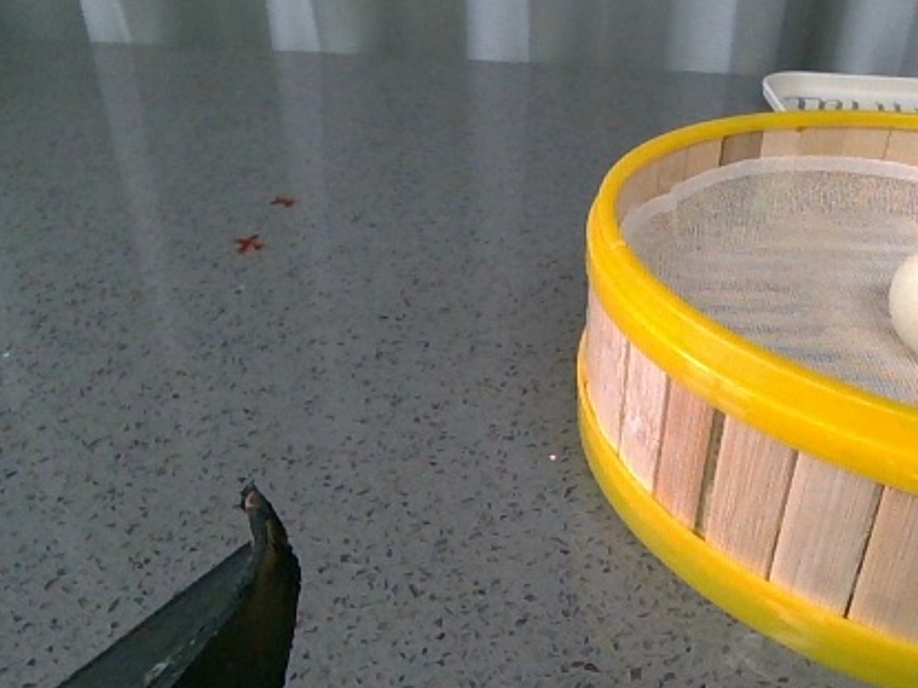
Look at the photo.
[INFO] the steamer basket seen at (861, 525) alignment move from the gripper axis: 4.8 centimeters right, 4.5 centimeters down
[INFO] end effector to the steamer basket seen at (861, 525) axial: 6.0 centimeters
